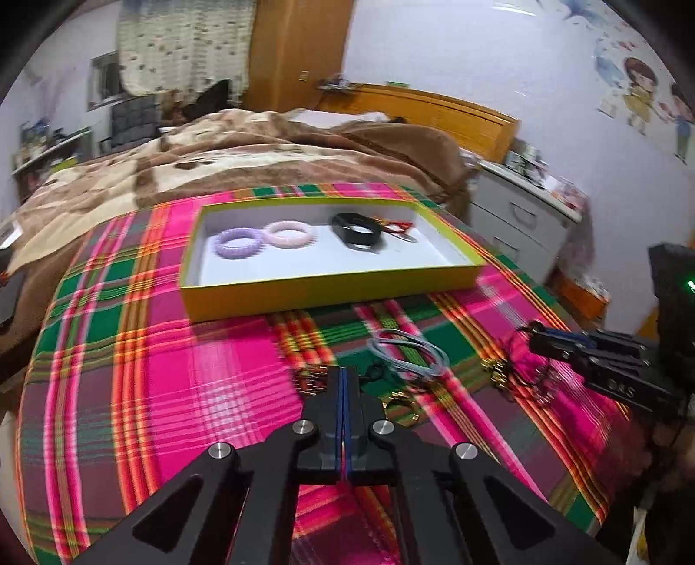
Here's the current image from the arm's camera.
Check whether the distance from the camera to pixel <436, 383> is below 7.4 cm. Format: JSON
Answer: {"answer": false}
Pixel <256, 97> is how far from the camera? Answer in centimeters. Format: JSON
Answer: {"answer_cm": 163.4}
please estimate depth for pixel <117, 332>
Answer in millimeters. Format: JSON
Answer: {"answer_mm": 155}
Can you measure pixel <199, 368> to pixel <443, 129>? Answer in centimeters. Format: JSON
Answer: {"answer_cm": 150.1}
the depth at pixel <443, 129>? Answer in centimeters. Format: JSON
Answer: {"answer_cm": 112.1}
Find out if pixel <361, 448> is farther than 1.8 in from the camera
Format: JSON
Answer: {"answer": true}
